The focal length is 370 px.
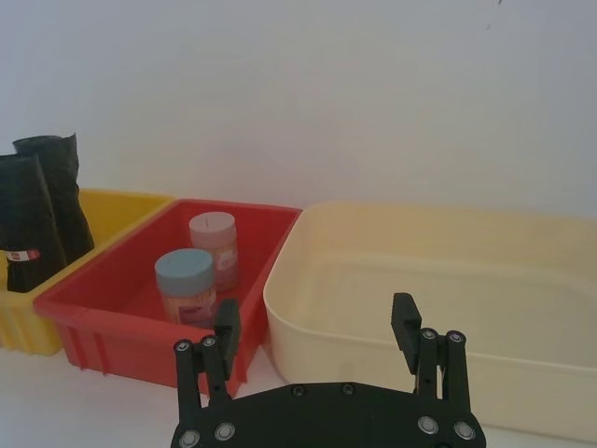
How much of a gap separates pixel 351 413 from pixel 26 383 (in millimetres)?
329

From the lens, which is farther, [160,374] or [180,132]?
[180,132]

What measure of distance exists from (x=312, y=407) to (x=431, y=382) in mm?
49

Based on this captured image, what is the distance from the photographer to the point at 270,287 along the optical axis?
1.012ft

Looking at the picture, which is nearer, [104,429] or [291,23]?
[104,429]

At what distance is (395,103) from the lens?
1.501 feet

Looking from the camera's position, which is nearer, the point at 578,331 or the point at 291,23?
the point at 578,331

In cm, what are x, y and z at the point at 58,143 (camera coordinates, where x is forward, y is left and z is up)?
(37.6, 25.1, 8.4)

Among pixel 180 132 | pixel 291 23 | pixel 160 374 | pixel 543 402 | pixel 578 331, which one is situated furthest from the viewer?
pixel 180 132

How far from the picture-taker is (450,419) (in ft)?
0.339

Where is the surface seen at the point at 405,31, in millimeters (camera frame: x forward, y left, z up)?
(418, -121, 221)

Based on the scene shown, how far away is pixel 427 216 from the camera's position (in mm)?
459

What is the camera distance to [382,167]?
1.635 feet

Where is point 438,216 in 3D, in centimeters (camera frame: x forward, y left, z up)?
(45.6, -17.3, 1.0)

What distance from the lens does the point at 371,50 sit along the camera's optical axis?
0.437 m

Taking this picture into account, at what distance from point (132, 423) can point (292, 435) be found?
0.792 ft

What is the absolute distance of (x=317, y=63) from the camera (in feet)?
1.504

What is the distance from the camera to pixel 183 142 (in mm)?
544

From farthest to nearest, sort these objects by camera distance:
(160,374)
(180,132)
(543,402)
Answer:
1. (180,132)
2. (160,374)
3. (543,402)

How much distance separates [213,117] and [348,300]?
317mm

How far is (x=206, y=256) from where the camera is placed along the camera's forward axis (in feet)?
1.109

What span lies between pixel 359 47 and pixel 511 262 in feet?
1.057

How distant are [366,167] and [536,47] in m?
0.229
